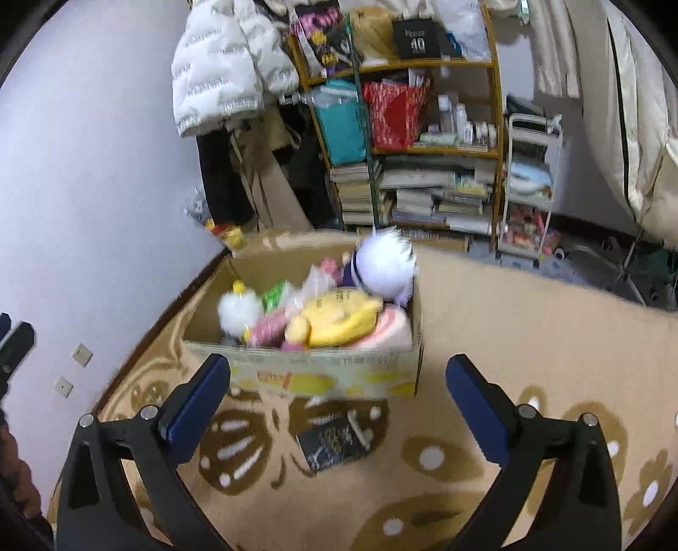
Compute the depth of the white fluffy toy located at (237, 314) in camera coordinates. The camera is separated from the white fluffy toy located at (237, 314) by 30.5 cm.
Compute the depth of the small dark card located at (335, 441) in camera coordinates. The camera is separated from the small dark card located at (335, 441) by 23.4 cm.
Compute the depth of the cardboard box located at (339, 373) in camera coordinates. The camera is separated from the cardboard box located at (339, 373) by 22.6 cm.
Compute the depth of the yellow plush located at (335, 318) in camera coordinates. The camera is separated from the yellow plush located at (335, 318) by 23.2 cm.
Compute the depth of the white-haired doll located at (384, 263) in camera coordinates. The camera is separated from the white-haired doll located at (384, 263) by 24.9 cm.
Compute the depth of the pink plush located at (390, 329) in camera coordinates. The camera is separated from the pink plush located at (390, 329) by 26.2 cm.
